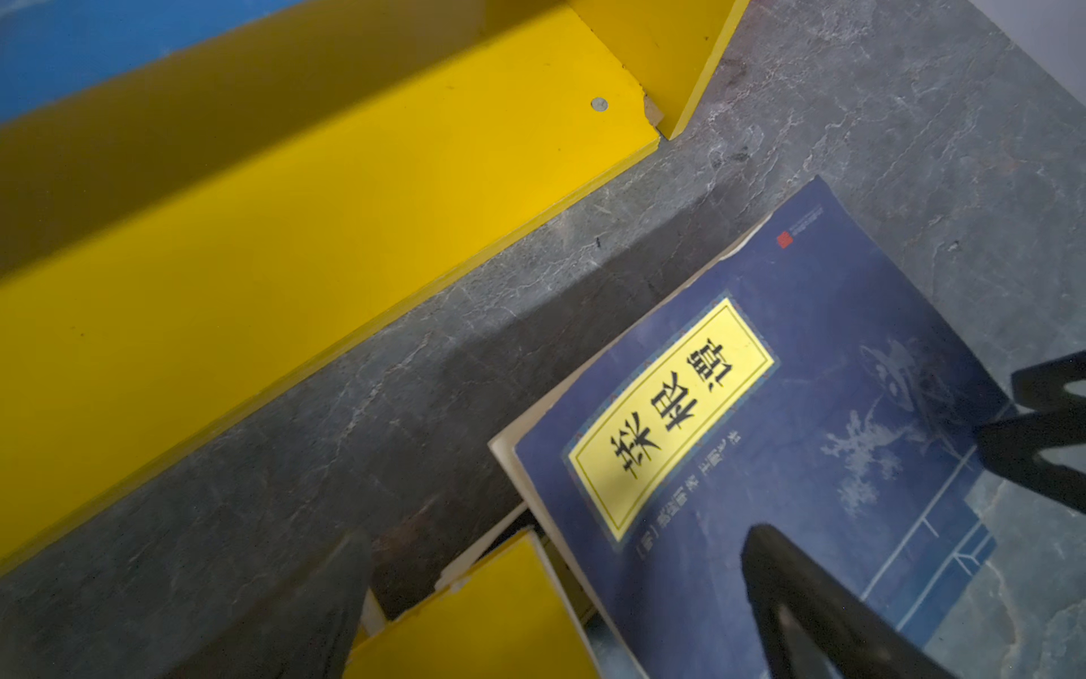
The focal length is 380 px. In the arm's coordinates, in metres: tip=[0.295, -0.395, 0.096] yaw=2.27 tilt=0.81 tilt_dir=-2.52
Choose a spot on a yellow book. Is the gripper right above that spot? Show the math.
Yellow book: pixel (495, 626)
Going straight down, the gripper lands at: (538, 541)
Error right in the picture ≈ -0.012 m
Error up in the picture ≈ -0.021 m
Picture right, in the arm's axes = (cos(yaw), sin(yaw)) = (cos(2.27), sin(2.27)) = (-0.644, 0.765)
Picture up, in the arm's axes = (-sin(yaw), cos(yaw)) = (-0.765, -0.644)
Move = error right × picture right + error up × picture up = -0.012 × (-0.644, 0.765) + (-0.021) × (-0.765, -0.644) = (0.024, 0.004) m
Target = tip + move = (0.295, -0.395) + (0.024, 0.004) = (0.319, -0.391) m
Distance to move = √(0.024² + 0.004²) = 0.024 m
Lined up (within 0.02 m)? 0.024 ≥ 0.02, so no
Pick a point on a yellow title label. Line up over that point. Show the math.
Yellow title label: pixel (703, 373)
Going straight down, the gripper lands at: (538, 541)
Error right in the picture ≈ 0.062 m
Error up in the picture ≈ 0.051 m
Picture right, in the arm's axes = (cos(yaw), sin(yaw)) = (cos(2.27), sin(2.27)) = (-0.644, 0.765)
Picture up, in the arm's axes = (-sin(yaw), cos(yaw)) = (-0.765, -0.644)
Move = error right × picture right + error up × picture up = 0.062 × (-0.644, 0.765) + 0.051 × (-0.765, -0.644) = (-0.079, 0.015) m
Target = tip + move = (0.295, -0.395) + (-0.079, 0.015) = (0.216, -0.380) m
Distance to move = √((-0.079)² + 0.015²) = 0.080 m
Lined up to begin with (within 0.02 m)? 0.080 ≥ 0.02, so no
